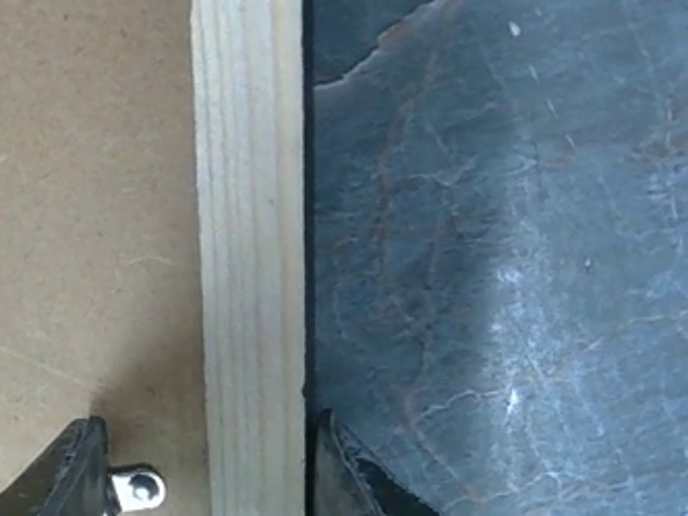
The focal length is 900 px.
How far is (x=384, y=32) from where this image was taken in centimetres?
14.0

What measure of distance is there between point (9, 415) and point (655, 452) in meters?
0.108

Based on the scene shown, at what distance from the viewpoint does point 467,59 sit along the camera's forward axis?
14.0 cm

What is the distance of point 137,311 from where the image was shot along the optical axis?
0.141 m

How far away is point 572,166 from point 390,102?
2.9cm

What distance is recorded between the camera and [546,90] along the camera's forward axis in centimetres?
14.1

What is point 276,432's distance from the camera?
134 millimetres

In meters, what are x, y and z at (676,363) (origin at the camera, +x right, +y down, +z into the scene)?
(0.052, 0.017, 0.149)

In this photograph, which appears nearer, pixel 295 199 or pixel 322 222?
pixel 295 199

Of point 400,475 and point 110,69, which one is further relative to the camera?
point 400,475

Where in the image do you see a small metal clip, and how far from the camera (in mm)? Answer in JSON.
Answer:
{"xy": [133, 492], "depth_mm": 146}

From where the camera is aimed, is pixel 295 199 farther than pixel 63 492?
Yes

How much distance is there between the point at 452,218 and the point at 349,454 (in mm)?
44

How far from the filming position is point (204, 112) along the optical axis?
0.124m

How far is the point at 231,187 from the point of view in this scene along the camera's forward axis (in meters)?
0.126

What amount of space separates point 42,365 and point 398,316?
60mm

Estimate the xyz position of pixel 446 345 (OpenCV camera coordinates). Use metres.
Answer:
(0.016, 0.014, 0.150)

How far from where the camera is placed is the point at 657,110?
0.141 m
